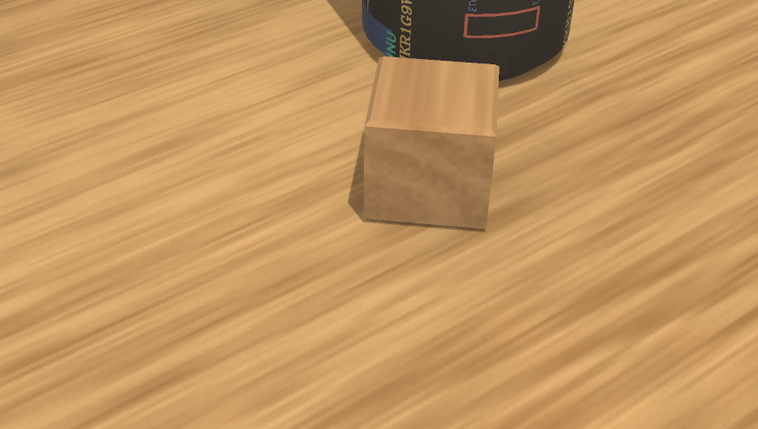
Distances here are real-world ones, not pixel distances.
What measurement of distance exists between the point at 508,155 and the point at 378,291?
7.0 cm

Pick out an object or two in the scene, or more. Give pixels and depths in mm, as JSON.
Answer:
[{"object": "block", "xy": [430, 142], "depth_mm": 261}]

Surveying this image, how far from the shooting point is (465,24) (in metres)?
0.31

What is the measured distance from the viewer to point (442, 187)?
0.27 meters

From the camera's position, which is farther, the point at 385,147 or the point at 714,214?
the point at 714,214

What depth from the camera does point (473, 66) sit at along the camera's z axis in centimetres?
28.0

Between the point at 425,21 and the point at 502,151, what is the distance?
0.05 meters

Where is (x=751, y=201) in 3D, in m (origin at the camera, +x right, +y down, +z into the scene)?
(0.105, -0.004, 0.290)

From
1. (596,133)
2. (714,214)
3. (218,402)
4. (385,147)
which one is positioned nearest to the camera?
(218,402)

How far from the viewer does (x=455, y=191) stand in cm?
27.0

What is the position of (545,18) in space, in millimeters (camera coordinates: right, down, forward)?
(52, -62, 321)

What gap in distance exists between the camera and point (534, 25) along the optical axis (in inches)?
12.60

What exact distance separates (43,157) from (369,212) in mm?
100

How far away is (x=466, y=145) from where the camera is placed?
0.853 ft

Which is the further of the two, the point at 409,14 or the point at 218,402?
the point at 409,14

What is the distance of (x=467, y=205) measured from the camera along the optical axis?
0.893 ft

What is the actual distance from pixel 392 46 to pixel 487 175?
83 millimetres

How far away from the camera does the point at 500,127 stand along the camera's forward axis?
0.32 meters
